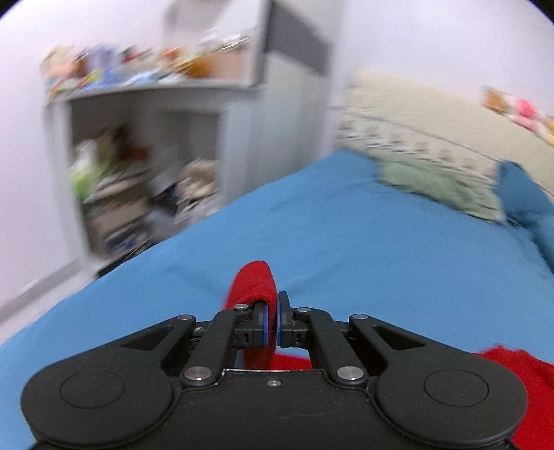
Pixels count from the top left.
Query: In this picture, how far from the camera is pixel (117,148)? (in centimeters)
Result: Around 86.1 cm
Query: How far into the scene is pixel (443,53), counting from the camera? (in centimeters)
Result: Around 95.4 cm
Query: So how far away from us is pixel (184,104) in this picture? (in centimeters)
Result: Around 77.2 cm
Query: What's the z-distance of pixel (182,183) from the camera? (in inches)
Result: Around 34.7 in
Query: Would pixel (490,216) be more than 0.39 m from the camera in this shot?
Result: Yes
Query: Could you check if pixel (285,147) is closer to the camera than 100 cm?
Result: No
